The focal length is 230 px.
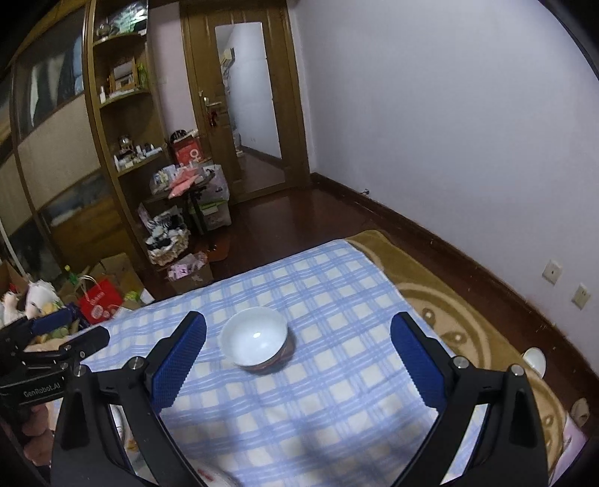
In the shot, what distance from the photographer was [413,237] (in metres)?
1.30

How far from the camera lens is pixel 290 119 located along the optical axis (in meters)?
1.82

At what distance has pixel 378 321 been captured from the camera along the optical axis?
0.37 m

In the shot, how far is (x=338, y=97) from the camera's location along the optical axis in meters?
1.42

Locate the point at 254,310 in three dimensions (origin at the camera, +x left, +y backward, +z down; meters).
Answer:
(0.076, -0.383, 0.105)

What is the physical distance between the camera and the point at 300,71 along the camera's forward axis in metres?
1.60

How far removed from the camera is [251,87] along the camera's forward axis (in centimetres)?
158.7

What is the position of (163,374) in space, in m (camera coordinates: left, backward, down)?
(0.049, -0.064, 0.045)

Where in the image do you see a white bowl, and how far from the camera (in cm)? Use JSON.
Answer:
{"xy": [257, 339], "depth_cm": 37.9}

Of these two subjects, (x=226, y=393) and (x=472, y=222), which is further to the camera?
(x=472, y=222)

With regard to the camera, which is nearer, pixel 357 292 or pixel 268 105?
pixel 357 292

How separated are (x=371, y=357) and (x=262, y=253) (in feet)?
3.72

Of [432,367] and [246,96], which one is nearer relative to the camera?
[432,367]

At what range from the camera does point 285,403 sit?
0.919ft

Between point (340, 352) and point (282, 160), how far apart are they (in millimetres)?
1947

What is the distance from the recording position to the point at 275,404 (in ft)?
0.92

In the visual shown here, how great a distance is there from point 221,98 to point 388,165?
1.38m

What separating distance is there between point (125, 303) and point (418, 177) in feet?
5.45
